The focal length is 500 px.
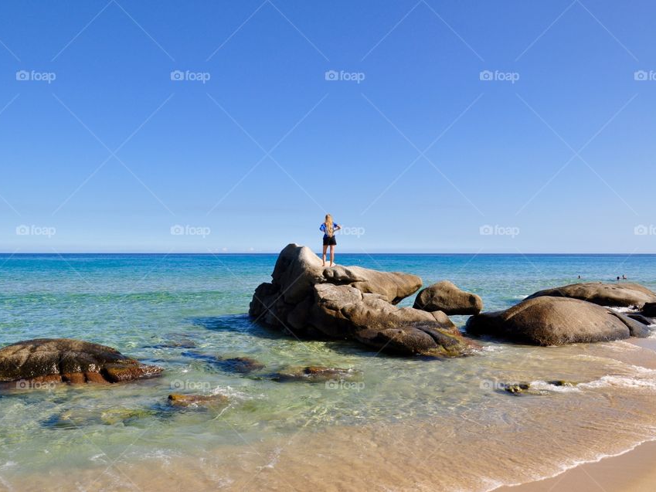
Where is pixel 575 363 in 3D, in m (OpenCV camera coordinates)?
(5.90, 2.81, 11.85)

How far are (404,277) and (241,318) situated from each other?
275 inches

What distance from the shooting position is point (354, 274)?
681 inches

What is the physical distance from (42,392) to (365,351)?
776 cm

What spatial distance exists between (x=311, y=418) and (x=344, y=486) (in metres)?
2.50

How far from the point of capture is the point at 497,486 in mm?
5483

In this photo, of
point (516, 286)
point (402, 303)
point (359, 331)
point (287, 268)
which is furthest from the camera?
point (516, 286)

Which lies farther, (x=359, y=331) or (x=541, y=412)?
(x=359, y=331)

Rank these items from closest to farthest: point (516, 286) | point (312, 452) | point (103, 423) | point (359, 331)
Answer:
point (312, 452), point (103, 423), point (359, 331), point (516, 286)

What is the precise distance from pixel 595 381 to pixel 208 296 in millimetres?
23910

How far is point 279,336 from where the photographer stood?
1665 cm

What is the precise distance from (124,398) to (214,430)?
8.66 ft

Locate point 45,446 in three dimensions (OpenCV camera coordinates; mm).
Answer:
(-3898, 2773, 6869)

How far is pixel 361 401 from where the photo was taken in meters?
9.00

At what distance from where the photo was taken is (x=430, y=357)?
12.7 metres

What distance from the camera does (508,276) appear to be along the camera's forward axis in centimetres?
5136

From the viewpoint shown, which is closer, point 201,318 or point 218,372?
point 218,372

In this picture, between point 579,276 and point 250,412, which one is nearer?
point 250,412

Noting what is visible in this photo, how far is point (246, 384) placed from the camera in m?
10.3

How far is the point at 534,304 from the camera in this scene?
15.7m

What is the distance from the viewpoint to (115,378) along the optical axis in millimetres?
10305

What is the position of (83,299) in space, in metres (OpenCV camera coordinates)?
(-13.49, 2.95, 27.44)

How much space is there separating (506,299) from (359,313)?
1661cm
